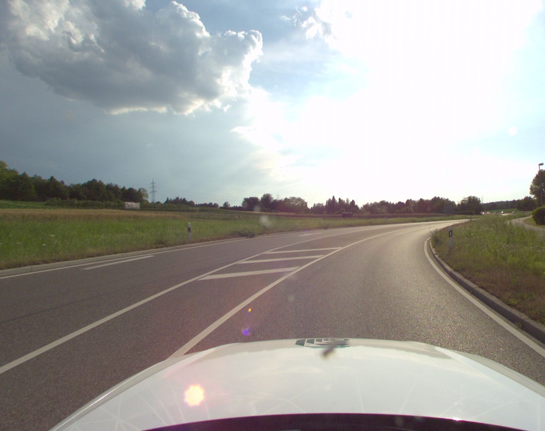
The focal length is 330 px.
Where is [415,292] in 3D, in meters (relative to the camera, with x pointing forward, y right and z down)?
(6.25, 2.87, 1.53)

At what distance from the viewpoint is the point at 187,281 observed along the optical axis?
25.9 ft

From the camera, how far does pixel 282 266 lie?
9.89m

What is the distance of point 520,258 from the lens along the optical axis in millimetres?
7306

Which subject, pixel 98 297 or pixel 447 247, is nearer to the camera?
pixel 98 297

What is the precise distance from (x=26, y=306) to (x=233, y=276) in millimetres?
3856

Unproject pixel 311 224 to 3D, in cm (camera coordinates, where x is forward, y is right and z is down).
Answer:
(3838, 474, 105)

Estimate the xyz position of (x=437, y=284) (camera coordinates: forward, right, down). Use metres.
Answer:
(6.94, 3.72, 1.53)

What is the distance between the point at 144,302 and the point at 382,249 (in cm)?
1076

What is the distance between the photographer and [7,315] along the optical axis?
555 centimetres

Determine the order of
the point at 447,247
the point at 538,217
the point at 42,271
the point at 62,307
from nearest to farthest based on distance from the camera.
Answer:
1. the point at 62,307
2. the point at 42,271
3. the point at 447,247
4. the point at 538,217

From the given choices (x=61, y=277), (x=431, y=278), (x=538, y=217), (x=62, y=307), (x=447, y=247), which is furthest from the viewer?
(x=538, y=217)

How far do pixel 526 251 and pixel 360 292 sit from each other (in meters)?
5.09

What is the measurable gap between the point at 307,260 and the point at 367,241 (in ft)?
27.7

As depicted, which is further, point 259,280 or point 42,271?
point 42,271

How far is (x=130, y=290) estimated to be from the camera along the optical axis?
23.4 ft

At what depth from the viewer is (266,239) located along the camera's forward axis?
70.3 ft

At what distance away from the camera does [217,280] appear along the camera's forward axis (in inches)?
318

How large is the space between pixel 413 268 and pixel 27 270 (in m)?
10.4

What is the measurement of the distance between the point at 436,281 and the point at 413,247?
8.18 metres

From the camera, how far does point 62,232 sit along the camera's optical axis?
1478 cm

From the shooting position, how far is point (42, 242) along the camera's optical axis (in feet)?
45.3

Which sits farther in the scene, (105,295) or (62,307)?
(105,295)
